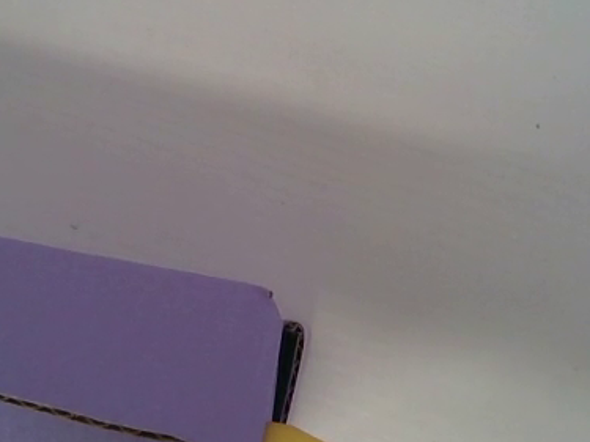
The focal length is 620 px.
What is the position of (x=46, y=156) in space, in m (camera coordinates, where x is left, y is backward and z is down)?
(0.090, -0.216, -0.023)

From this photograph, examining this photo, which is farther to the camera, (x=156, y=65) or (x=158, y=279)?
(x=156, y=65)

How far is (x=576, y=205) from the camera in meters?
0.21

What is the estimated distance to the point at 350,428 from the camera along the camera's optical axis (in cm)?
19.7

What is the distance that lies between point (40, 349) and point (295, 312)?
0.14 metres

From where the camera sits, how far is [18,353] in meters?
0.07

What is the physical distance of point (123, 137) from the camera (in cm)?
21.6

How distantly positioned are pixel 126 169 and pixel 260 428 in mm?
158

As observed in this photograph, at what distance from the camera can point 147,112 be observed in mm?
217

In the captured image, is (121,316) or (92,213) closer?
(121,316)

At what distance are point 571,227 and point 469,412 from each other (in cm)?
6.9

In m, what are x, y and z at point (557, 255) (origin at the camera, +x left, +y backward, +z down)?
(-0.085, -0.204, 0.011)

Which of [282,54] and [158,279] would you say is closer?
[158,279]

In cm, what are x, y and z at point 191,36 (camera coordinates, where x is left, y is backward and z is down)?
(3.8, -22.2, -6.7)

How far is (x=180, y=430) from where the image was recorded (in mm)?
68

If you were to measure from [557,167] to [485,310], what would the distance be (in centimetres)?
5.4

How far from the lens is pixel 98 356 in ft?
0.23

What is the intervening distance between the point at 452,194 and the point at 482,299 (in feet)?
0.12

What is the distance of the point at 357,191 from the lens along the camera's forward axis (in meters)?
0.21

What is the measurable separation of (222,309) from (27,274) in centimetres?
2.5

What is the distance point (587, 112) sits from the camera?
212mm
